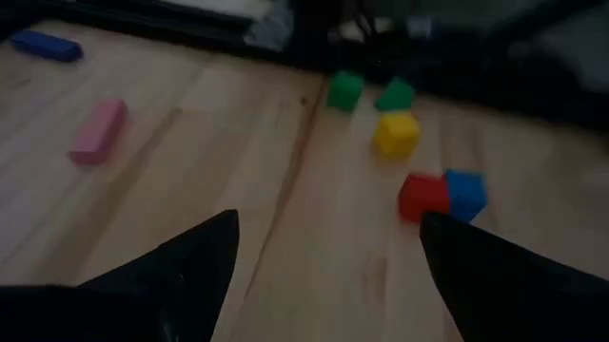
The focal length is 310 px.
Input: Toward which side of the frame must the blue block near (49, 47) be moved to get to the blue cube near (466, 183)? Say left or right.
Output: Right.
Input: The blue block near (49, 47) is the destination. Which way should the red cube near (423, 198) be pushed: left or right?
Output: Left.
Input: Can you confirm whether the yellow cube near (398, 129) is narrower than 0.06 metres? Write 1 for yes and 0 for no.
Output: 1
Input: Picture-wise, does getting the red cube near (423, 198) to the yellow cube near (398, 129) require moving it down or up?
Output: Up.
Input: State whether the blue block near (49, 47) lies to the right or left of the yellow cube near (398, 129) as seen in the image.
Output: Left.
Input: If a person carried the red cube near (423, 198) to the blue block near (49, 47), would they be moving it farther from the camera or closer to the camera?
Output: Farther.
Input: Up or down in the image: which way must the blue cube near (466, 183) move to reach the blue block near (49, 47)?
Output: Up.
